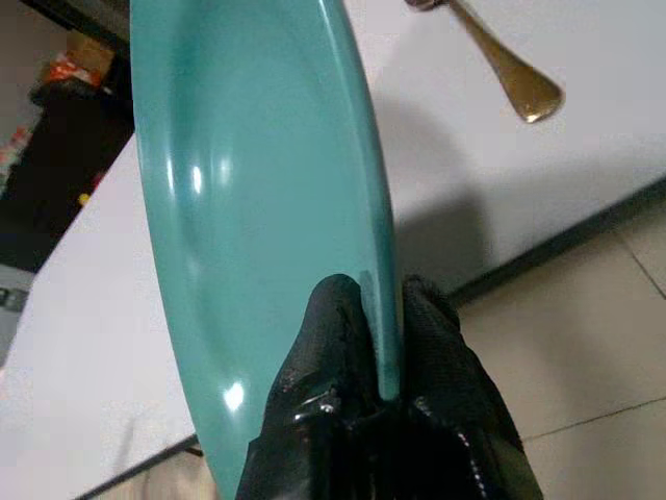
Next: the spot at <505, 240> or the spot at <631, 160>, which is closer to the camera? I'd say the spot at <631, 160>.
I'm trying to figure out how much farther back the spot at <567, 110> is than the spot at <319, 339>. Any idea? Roughly 10.6cm farther from the camera.
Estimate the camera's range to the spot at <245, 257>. The camera is 18.5cm from the spot at <245, 257>.
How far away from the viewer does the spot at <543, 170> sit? About 17.4cm.
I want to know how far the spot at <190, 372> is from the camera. The camera is 21.2cm from the spot at <190, 372>.
